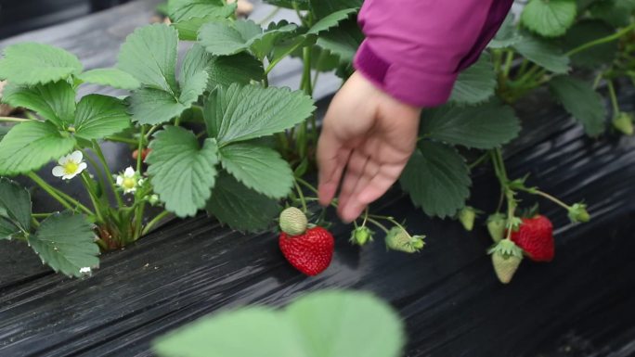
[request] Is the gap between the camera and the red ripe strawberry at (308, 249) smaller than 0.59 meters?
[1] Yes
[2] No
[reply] [2]
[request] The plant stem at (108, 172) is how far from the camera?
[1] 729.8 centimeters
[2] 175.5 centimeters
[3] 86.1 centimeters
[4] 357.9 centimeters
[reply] [3]
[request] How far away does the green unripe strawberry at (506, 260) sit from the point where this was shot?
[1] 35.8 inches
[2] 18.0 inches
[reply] [1]
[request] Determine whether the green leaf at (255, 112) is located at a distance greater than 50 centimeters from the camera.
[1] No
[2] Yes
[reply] [2]
